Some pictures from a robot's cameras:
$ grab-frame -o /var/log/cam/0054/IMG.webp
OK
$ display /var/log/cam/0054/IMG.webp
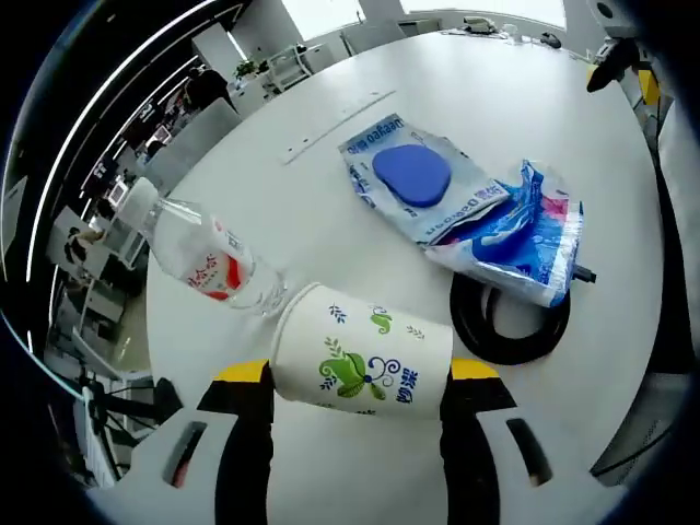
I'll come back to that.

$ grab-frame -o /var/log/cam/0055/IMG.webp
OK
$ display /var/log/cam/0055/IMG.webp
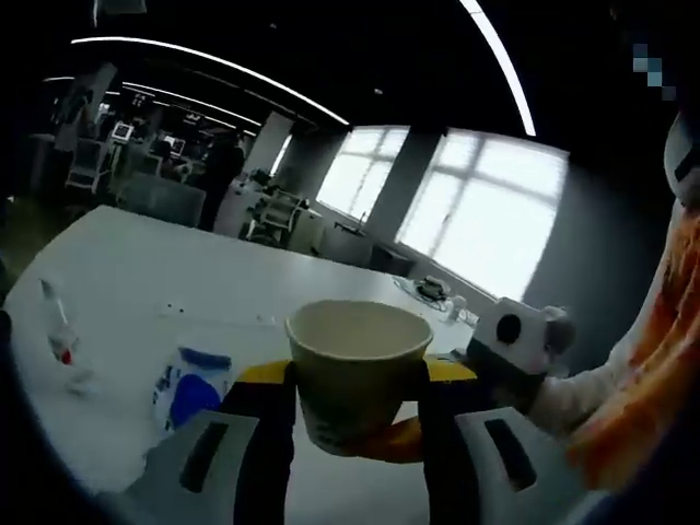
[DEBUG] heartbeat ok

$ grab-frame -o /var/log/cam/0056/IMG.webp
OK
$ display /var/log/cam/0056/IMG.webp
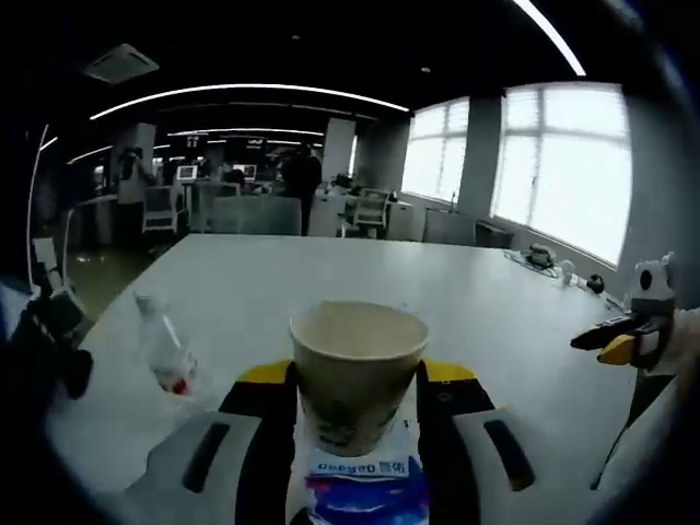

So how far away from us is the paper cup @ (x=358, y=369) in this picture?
about 3.1 inches
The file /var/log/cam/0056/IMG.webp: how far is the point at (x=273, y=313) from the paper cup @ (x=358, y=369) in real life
about 15.8 inches
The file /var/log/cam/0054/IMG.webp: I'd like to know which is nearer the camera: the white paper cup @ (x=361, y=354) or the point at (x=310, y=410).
the white paper cup @ (x=361, y=354)
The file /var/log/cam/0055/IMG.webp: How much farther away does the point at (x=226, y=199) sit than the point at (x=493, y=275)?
about 25.1 inches
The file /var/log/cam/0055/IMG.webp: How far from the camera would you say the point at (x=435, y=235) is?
about 100.6 inches
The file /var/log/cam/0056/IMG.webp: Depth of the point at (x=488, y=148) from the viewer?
about 92.8 inches
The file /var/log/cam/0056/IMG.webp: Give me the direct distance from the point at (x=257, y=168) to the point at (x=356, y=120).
about 139.8 inches
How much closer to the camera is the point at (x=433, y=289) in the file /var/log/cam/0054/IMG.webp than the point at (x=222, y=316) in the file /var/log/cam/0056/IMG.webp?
8.0 inches
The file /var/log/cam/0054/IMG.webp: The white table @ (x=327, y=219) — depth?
about 10.3 inches
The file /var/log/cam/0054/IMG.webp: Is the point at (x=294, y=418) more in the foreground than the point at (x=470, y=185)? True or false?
true
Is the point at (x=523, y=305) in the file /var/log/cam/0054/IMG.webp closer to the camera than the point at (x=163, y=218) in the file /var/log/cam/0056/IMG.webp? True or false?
true
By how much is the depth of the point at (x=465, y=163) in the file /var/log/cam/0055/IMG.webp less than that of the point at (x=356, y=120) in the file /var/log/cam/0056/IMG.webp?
110.9 inches
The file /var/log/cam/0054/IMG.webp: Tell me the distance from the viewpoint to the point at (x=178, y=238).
about 4.7 inches
